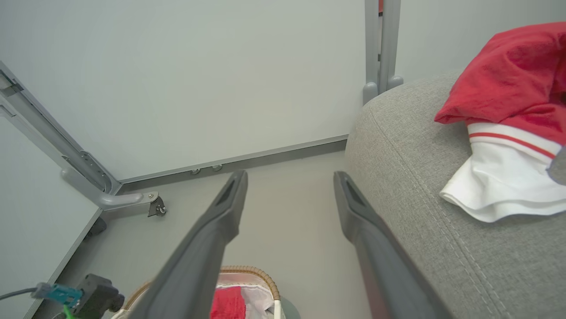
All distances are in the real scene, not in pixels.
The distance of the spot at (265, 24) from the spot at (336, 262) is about 570 mm.
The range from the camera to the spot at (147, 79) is 578 mm.
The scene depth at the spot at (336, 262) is 488 mm.
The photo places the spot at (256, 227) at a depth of 610 mm.
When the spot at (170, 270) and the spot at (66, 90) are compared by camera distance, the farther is the spot at (66, 90).
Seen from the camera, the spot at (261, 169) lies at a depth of 788 mm.
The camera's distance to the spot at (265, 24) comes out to 503 mm.
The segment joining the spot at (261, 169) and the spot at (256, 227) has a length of 235 mm.
